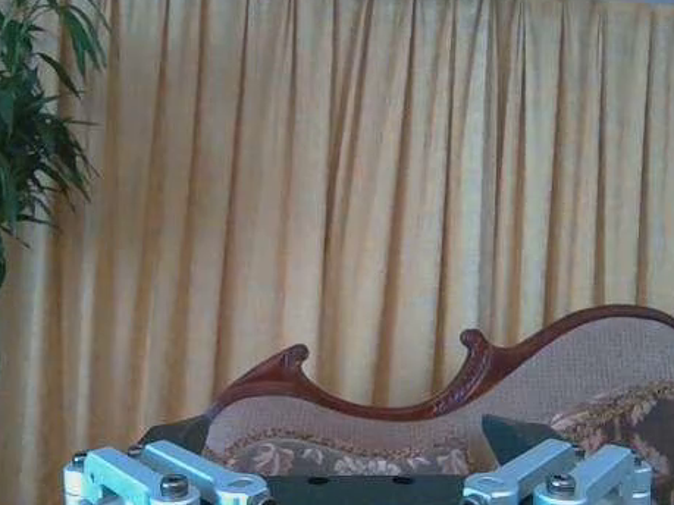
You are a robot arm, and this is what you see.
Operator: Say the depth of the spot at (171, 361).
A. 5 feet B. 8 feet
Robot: B. 8 feet
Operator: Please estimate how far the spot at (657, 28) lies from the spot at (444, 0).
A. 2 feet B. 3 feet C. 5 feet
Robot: B. 3 feet
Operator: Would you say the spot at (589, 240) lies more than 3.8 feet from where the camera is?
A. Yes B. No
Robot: A. Yes
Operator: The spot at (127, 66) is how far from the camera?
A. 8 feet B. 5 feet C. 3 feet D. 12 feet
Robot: A. 8 feet
